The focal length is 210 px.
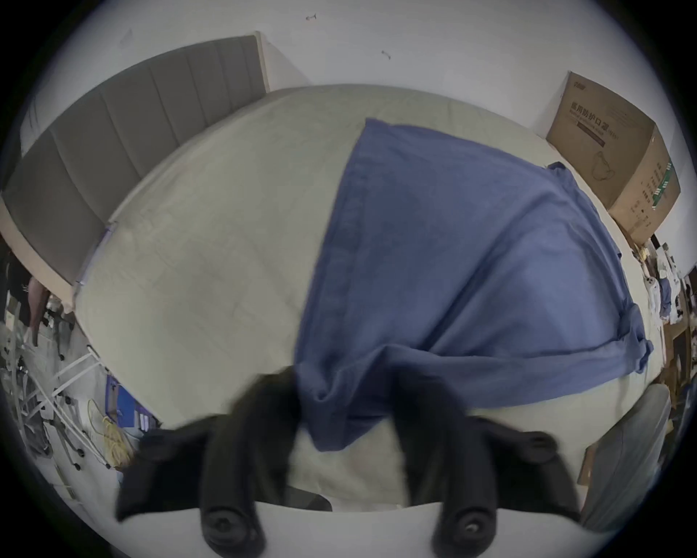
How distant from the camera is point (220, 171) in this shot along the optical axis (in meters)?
0.256

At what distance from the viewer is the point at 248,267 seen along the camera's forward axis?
16.2 centimetres

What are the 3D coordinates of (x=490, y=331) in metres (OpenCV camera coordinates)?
(0.123, 0.044, 0.149)

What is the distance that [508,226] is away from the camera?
0.614 feet

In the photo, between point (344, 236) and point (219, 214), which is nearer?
point (344, 236)

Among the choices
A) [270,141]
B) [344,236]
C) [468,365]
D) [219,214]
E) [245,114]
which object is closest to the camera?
[468,365]

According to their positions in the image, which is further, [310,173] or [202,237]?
[310,173]

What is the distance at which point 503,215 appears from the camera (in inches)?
7.70

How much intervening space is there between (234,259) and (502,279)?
0.853ft

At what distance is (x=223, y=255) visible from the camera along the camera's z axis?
169 mm

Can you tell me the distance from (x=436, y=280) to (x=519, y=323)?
9.9cm

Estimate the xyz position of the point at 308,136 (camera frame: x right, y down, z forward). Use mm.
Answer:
(-70, -249, 298)

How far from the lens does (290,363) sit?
124 millimetres

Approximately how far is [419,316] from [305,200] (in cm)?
15.9

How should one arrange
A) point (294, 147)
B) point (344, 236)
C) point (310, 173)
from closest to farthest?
point (344, 236) → point (310, 173) → point (294, 147)

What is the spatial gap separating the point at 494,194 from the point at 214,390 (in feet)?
1.205

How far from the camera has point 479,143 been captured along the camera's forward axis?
1.024 feet

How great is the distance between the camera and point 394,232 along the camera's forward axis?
7.02 inches

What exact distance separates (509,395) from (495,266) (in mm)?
129

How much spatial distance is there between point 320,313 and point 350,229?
0.267 ft

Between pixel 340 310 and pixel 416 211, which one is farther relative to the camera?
pixel 416 211

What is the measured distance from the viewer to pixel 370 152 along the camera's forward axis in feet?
0.845

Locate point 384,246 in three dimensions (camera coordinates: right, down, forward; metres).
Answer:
(0.030, -0.028, 0.170)
